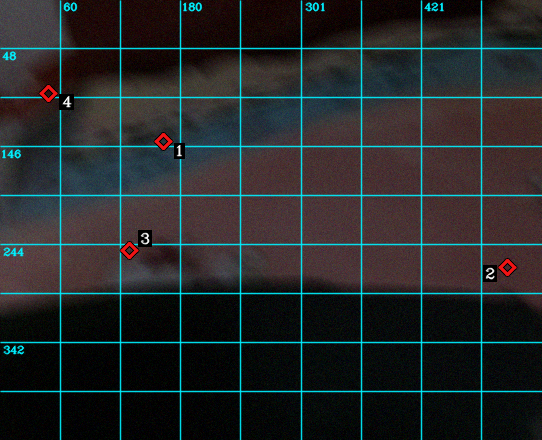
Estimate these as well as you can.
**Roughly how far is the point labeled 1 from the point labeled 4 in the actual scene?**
55.5 centimetres

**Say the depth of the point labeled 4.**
135.2 centimetres

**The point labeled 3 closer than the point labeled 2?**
no

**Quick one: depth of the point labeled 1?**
108.6 centimetres

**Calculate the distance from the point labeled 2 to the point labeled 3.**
47.5 centimetres

